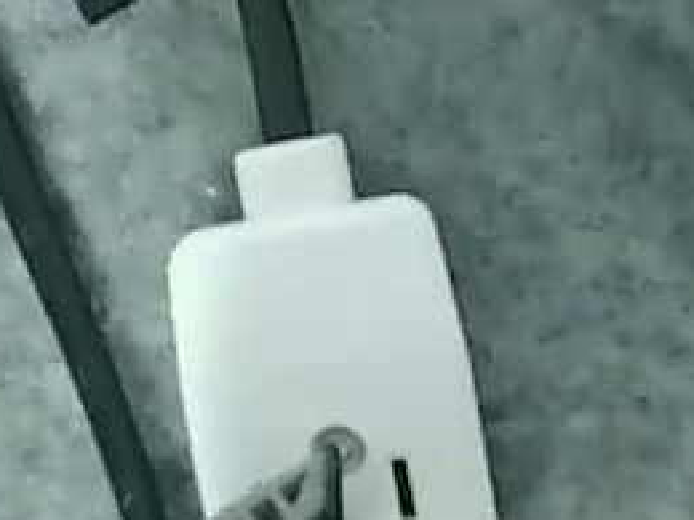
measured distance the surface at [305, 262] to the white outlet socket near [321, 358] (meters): 0.010
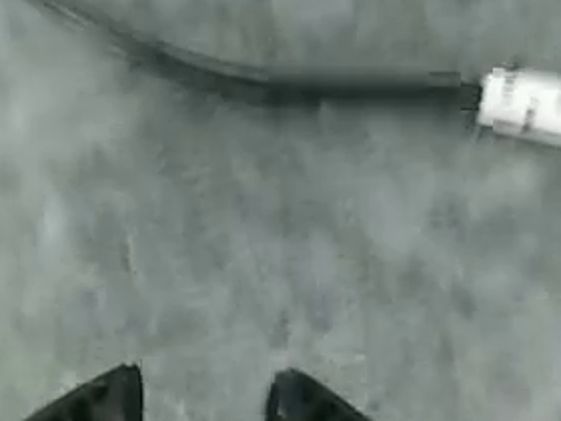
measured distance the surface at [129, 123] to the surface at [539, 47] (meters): 0.064
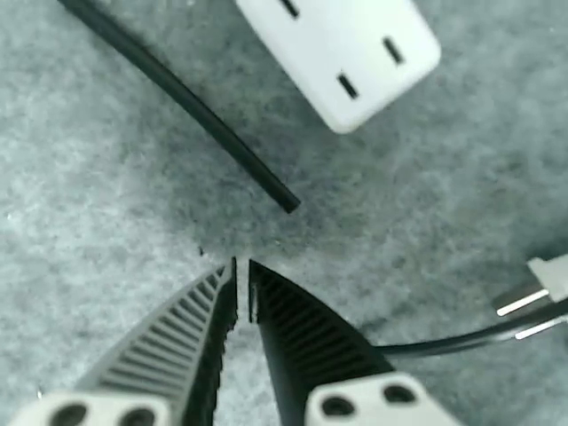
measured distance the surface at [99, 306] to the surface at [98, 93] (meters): 0.076
